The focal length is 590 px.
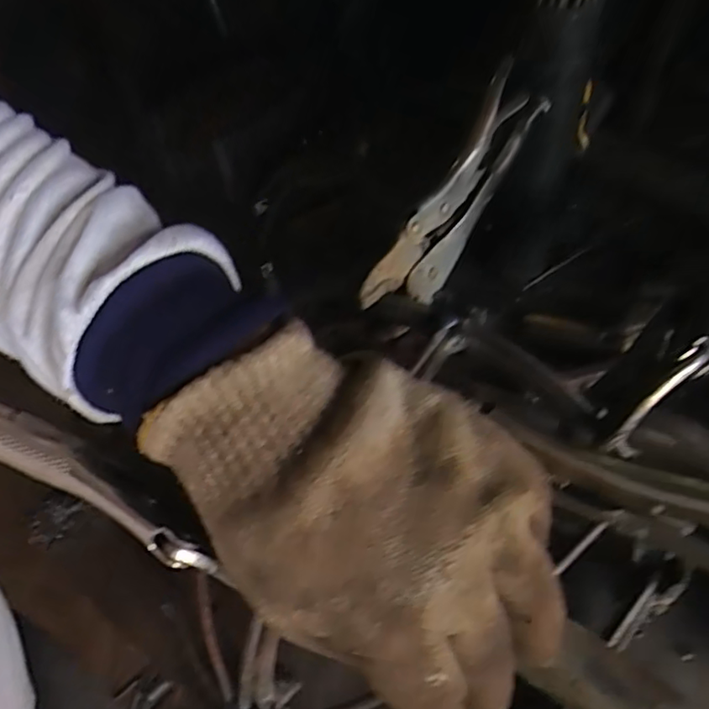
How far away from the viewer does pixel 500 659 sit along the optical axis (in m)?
0.210

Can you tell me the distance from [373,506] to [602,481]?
0.081 m

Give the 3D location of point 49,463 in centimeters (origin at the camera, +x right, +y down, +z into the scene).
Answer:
(-12.3, 4.4, 24.3)

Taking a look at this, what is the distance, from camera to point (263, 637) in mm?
254

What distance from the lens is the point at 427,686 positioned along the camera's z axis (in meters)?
0.188

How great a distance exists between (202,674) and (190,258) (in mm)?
212

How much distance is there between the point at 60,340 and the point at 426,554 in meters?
0.139

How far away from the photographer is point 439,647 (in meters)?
0.187

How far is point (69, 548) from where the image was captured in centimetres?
35.3

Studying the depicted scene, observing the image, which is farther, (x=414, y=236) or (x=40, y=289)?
(x=414, y=236)

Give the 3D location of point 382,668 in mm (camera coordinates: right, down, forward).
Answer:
(9, 96, 184)

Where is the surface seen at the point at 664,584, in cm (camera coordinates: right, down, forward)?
(14.7, 10.9, 28.4)

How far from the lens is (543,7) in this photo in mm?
329

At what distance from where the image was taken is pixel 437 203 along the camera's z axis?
0.307 metres

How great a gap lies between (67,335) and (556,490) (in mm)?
186

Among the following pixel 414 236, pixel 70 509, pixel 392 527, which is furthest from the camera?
pixel 70 509

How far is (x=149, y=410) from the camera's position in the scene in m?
0.198

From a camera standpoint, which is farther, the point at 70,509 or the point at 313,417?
the point at 70,509

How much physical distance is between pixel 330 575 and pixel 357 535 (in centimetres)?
1.4

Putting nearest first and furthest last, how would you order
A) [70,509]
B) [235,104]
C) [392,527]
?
[392,527]
[70,509]
[235,104]

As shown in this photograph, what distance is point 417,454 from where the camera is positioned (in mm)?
199

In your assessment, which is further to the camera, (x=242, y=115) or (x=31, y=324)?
(x=242, y=115)
